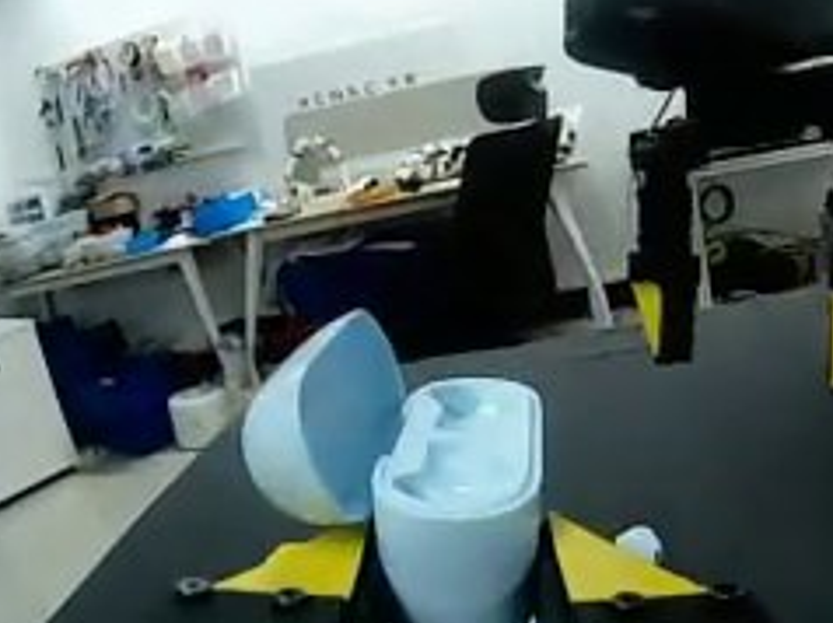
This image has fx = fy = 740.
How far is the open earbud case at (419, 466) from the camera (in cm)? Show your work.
Real size ~ 4.6 cm
Endpoints: (301, 349), (527, 574)
Size in the image = sqrt((527 - 301)**2 + (574 - 349)**2) = 319 px
Depth = focal length * real size / size in the image = 740 * 4.6 / 319 = 10.7 cm
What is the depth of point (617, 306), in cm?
317.9
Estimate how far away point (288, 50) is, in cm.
308.6
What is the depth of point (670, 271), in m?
0.307
